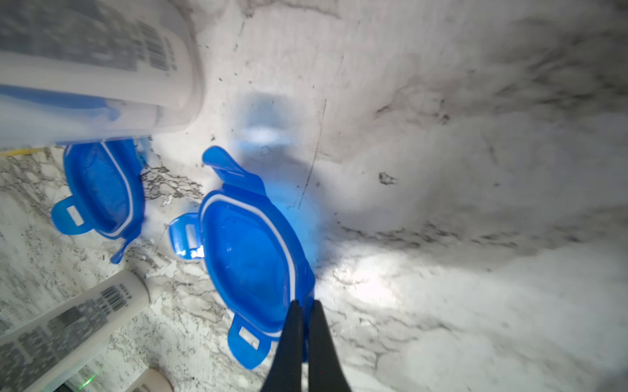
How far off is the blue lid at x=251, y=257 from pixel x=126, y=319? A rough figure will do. About 14 centimeters
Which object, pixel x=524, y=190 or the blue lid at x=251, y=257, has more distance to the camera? The blue lid at x=251, y=257
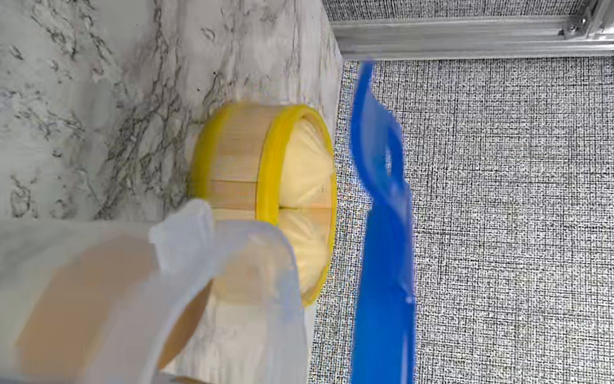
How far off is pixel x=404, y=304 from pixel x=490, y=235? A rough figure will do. About 61 centimeters
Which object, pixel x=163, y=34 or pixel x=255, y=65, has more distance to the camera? Pixel x=255, y=65
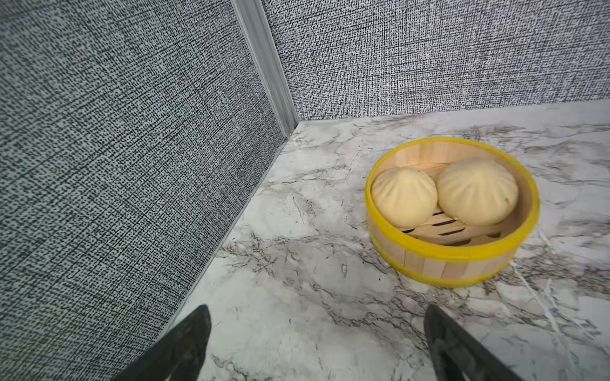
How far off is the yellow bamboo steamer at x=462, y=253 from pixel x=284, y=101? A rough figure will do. About 50 centimeters
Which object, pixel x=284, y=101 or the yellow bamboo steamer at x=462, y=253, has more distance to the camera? Pixel x=284, y=101
